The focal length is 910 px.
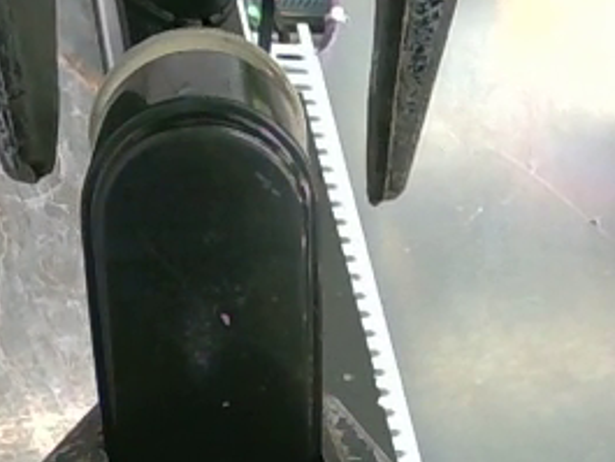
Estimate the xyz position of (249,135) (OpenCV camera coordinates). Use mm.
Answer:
(-6, -10, 98)

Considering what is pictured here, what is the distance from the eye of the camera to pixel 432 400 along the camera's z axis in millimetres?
492

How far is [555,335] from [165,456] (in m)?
0.466

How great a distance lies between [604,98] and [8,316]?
434 mm

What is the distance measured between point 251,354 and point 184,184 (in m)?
0.022

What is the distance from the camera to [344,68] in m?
0.565

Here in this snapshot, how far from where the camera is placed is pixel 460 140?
0.578 meters

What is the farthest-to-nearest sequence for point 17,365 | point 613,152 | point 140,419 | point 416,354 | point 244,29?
point 613,152
point 244,29
point 416,354
point 17,365
point 140,419

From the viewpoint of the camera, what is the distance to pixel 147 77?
0.352 feet

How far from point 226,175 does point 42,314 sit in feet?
1.145

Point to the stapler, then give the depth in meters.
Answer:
(196,342), 0.104 meters

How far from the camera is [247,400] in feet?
0.353

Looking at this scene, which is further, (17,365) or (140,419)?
(17,365)

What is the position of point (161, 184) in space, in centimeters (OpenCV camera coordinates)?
(-1.6, -0.5, 9.8)

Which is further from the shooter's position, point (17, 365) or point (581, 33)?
point (581, 33)

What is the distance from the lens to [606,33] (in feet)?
2.228

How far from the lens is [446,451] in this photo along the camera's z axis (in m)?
0.482

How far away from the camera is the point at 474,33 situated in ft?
2.043
